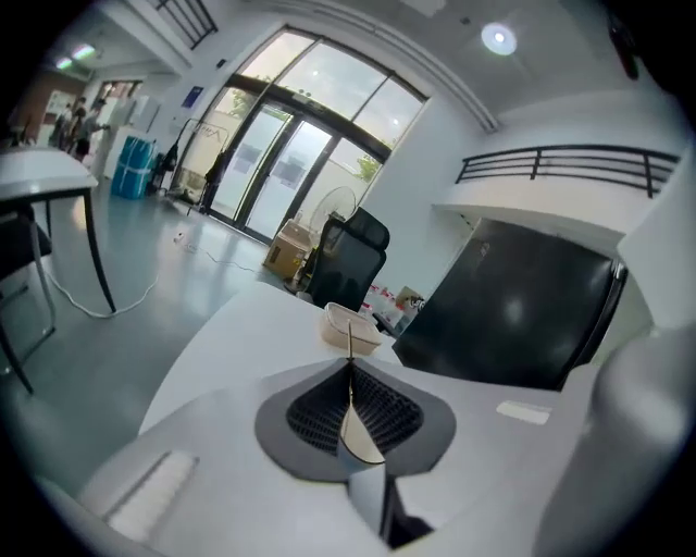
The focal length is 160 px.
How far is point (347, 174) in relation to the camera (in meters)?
2.639

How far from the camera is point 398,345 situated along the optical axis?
0.450 meters

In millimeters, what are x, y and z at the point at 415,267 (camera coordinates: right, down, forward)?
(1330, -225, 3067)

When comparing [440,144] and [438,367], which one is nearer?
[438,367]

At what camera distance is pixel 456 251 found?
10.126 feet

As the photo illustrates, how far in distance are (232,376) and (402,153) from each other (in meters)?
3.359

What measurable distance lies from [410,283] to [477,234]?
2952 millimetres

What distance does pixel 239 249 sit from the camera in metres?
2.087

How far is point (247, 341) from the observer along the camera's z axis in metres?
0.244

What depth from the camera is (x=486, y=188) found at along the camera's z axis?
1.798 m

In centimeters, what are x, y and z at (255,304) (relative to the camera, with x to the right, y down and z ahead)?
(-20.9, 5.8, 33.9)

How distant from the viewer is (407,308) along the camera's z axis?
3.074 m

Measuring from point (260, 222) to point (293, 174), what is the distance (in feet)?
3.333

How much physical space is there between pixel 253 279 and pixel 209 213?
76.70 inches

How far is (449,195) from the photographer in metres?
2.465

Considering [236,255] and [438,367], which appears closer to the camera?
[438,367]
